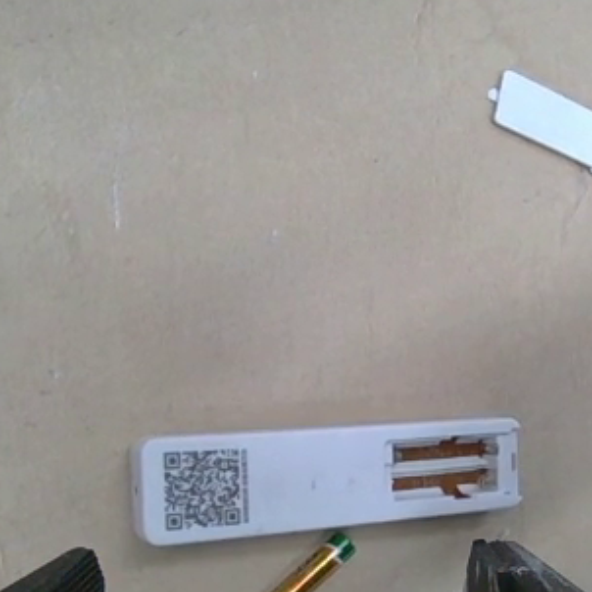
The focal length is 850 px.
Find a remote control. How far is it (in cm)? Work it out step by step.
Location: (330, 485)
Edge pixels: (324, 428), (330, 530)
Size in pixels = sqrt((330 - 324)^2 + (530 - 428)^2) = 102 px
True size ≈ 3.6 cm
Depth = focal length * true size / size in pixels = 850 * 3.6 / 102 = 30.0 cm
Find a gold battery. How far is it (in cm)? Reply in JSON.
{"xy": [310, 579], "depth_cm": 30.7}
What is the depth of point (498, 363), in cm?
35.2
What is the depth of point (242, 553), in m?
0.30
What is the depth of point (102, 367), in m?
0.28
